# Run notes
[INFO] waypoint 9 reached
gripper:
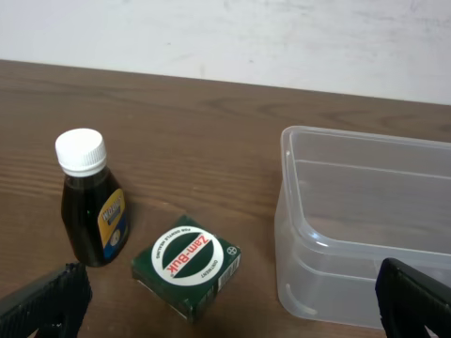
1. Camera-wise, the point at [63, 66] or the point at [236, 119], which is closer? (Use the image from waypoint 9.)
the point at [236, 119]
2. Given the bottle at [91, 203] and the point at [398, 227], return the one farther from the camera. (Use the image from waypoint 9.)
the point at [398, 227]
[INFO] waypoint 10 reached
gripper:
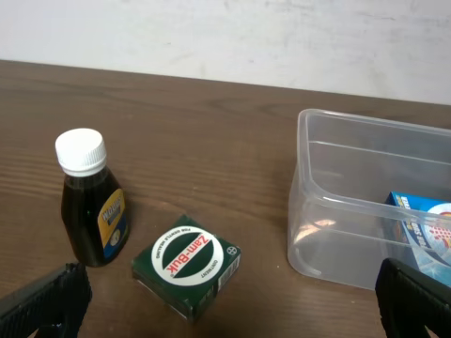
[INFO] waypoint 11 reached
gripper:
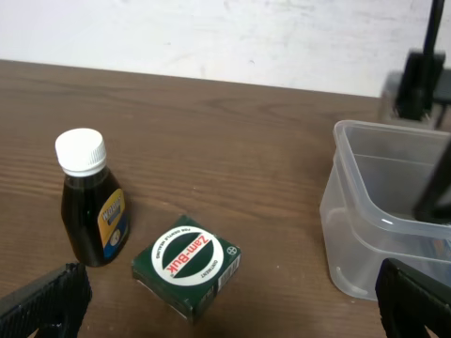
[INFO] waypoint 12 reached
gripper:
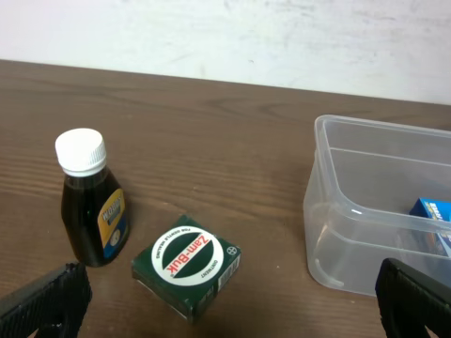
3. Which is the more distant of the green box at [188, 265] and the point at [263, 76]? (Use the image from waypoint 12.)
the point at [263, 76]
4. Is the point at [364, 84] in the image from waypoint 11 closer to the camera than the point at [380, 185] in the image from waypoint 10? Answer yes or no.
no
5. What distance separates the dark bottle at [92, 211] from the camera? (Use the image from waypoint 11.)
8.6 inches
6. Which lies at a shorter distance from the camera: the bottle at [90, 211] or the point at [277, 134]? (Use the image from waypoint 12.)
the bottle at [90, 211]
